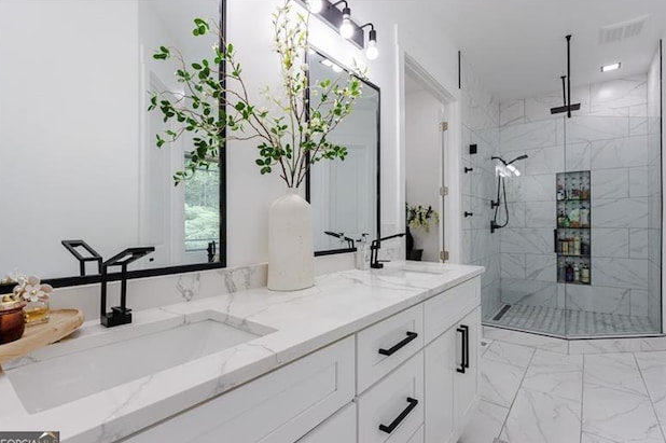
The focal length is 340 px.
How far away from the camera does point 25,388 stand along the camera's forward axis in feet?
1.94

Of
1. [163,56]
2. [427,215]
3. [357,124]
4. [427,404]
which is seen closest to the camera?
[163,56]

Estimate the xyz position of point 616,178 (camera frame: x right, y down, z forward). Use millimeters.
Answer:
(2986, -452, 3551)

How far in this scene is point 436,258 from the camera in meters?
3.22

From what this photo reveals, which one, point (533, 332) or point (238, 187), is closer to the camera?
point (238, 187)

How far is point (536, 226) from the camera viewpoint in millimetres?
3947

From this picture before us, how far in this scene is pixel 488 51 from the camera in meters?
3.05

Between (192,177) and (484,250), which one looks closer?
(192,177)

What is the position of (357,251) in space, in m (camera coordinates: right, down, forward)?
(0.12, 0.15, 1.73)

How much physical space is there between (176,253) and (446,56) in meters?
2.69

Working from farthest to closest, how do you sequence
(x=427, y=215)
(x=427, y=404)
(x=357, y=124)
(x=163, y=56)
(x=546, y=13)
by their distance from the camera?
(x=427, y=215) > (x=546, y=13) > (x=357, y=124) > (x=427, y=404) > (x=163, y=56)

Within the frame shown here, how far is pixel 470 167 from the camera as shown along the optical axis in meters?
3.21

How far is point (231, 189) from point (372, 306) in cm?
62

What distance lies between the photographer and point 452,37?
9.23 ft

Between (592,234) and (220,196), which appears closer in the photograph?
(220,196)

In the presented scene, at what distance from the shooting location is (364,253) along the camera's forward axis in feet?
5.61

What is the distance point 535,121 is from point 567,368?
280 centimetres

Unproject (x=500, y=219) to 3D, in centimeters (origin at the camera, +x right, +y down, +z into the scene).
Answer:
(199, -2, 402)

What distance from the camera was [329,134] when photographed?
1.61 m

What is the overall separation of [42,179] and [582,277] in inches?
179

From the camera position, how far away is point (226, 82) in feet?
3.83

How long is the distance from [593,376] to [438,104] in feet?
8.32

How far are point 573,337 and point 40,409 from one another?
132 inches
